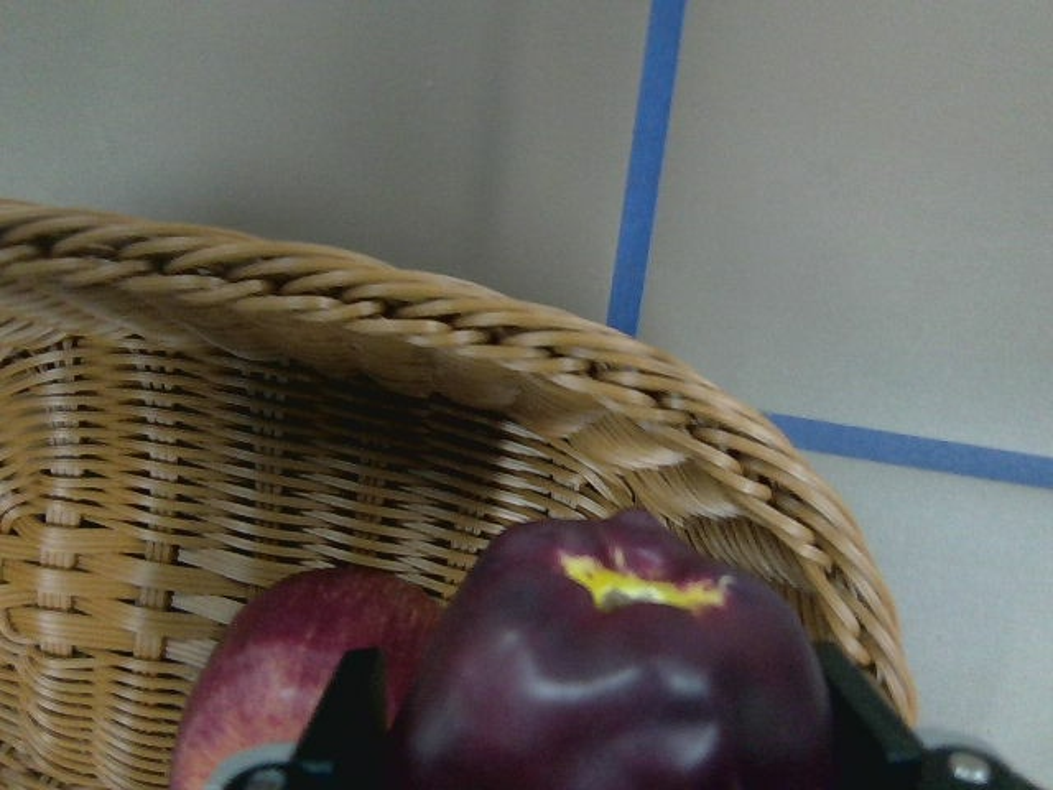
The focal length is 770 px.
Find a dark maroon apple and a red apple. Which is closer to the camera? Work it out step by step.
Dark maroon apple: at (601, 657), depth ≈ 12.4 cm
Red apple: at (260, 683), depth ≈ 18.7 cm
Depths: 12.4 < 18.7
Answer: dark maroon apple
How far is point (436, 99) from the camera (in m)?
0.233
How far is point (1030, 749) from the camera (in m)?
0.254
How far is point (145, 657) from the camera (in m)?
0.246
